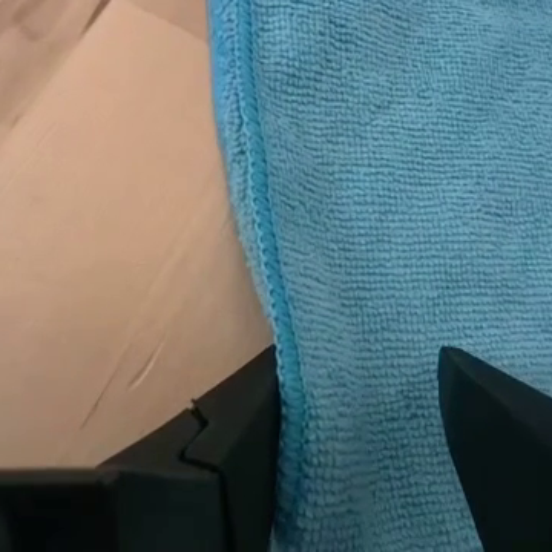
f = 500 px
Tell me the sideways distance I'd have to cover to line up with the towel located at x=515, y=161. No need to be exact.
43 mm right.
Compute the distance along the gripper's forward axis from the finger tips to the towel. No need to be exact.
Approx. 40 mm.
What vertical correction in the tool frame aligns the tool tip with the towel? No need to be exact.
40 mm up.
